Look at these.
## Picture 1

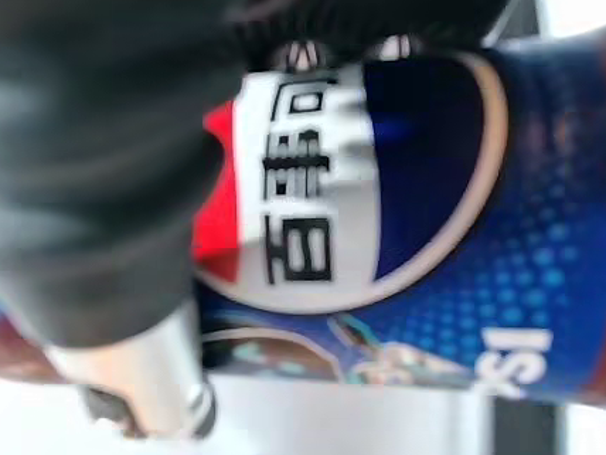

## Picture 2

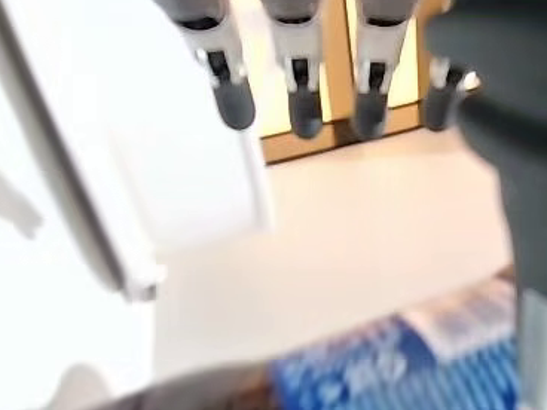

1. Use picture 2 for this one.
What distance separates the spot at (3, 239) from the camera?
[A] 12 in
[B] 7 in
[B] 7 in
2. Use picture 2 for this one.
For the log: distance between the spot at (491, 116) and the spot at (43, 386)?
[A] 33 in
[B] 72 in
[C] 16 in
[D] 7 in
[D] 7 in
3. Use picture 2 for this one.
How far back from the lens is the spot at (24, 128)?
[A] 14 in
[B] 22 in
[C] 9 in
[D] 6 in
[C] 9 in
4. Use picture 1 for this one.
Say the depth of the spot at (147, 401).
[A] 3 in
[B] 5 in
[A] 3 in
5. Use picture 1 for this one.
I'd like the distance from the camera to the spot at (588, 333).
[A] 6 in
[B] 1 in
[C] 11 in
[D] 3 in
[D] 3 in
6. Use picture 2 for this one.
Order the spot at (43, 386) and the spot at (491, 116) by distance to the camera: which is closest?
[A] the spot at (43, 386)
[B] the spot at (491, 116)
[B] the spot at (491, 116)
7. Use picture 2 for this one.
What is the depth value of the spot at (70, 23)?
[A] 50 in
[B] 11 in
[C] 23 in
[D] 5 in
[B] 11 in
